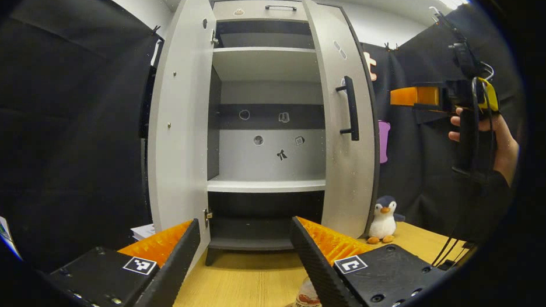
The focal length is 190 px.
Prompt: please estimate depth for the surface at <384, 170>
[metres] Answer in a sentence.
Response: Along the camera's viewing axis, the surface at <384, 170> is 0.980 m out.

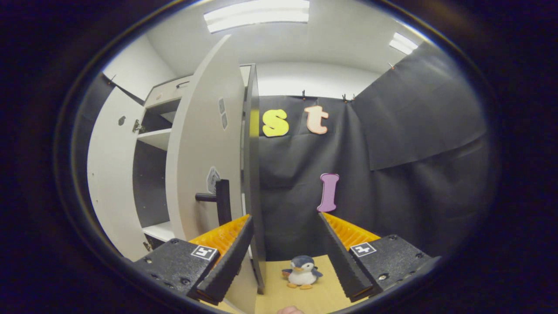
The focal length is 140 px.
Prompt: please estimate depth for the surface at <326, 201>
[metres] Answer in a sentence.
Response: Along the camera's viewing axis, the surface at <326, 201> is 0.831 m out.

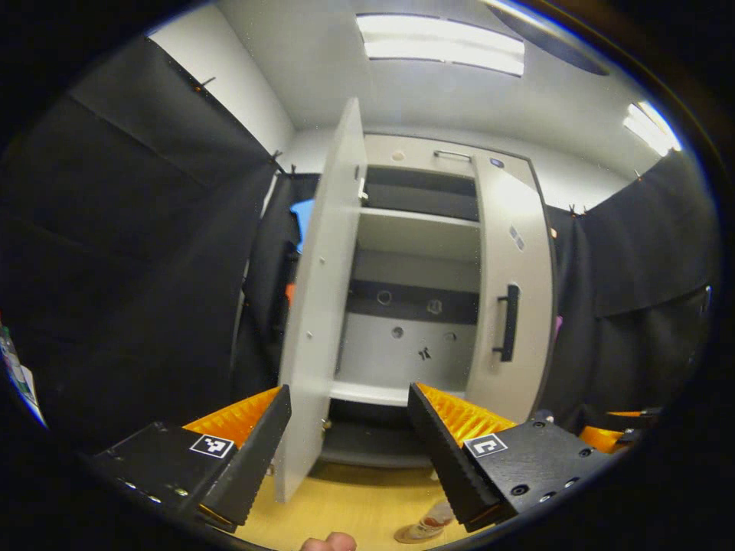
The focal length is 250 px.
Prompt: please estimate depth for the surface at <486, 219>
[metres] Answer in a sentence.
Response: Along the camera's viewing axis, the surface at <486, 219> is 0.426 m out.

